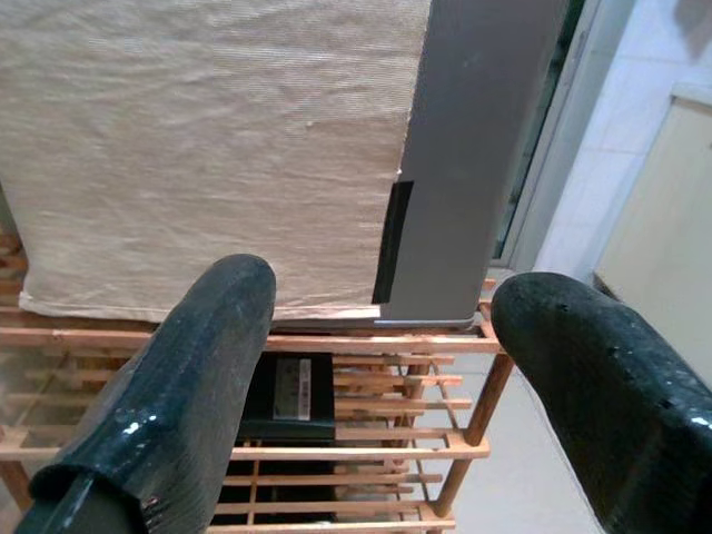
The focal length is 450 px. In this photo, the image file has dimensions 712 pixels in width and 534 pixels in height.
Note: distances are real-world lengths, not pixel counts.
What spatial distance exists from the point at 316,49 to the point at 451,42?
0.091 m

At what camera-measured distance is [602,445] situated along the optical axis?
7.0 centimetres

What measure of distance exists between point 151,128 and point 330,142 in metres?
0.128

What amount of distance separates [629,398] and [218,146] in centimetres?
31.3

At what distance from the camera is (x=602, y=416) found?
0.069m

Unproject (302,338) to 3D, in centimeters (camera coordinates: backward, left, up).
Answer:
(-41.8, 4.9, -7.4)

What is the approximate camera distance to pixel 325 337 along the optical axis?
16.57 inches

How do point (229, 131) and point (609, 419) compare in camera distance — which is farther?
point (229, 131)

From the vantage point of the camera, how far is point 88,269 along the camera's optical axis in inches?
14.68

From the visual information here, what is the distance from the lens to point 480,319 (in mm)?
448

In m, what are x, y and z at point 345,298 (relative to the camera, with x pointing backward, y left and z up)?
(-0.401, 0.008, -0.035)

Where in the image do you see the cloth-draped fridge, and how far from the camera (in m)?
(221,145), 0.325 m

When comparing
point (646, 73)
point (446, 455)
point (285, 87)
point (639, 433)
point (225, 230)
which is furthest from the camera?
point (646, 73)

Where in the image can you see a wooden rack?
[368, 444]

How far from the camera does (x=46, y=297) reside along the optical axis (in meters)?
0.386

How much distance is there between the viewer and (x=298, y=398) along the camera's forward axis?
1.795 feet

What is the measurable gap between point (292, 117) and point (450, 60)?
11.6cm

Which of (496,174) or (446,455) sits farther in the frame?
(446,455)

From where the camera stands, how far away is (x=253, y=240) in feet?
1.198
